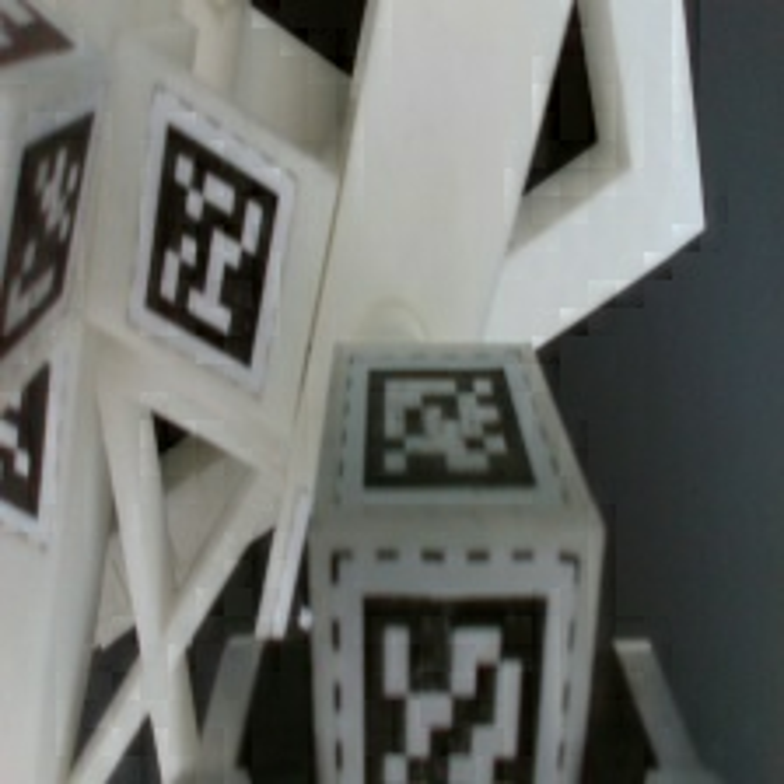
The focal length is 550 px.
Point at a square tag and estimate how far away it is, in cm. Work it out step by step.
Location: (215, 215)
Endpoints: (146, 234), (281, 249)
Apparent size = sqrt((281 - 146)^2 + (249 - 234)^2) = 136 px
Physical size: about 2.5 cm
Distance from the camera = focal length * physical size / apparent size = 550 * 2.5 / 136 = 10.1 cm
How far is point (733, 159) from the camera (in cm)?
20.1
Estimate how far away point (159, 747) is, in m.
0.137
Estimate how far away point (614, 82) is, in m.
0.165
